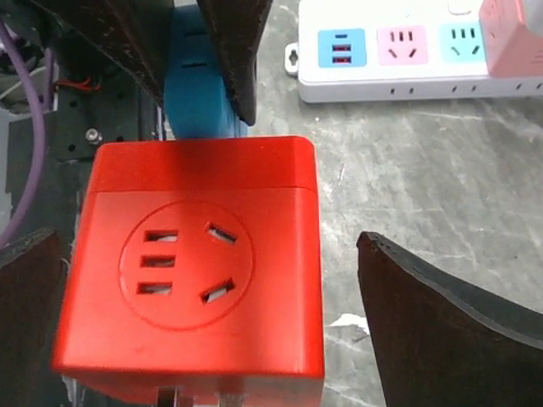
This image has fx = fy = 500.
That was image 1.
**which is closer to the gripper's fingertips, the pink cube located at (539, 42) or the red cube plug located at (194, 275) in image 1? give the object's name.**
the red cube plug

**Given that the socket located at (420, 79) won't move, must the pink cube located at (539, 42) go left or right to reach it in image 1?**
left

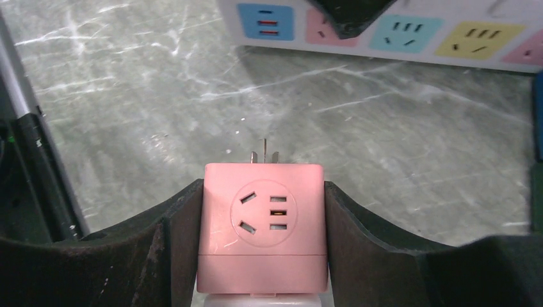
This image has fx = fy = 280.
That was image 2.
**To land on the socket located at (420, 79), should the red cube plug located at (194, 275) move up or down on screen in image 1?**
up

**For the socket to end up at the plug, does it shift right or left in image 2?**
left

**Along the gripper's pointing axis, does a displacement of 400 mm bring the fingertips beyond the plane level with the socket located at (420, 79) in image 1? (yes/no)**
yes

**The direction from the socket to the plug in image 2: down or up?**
down

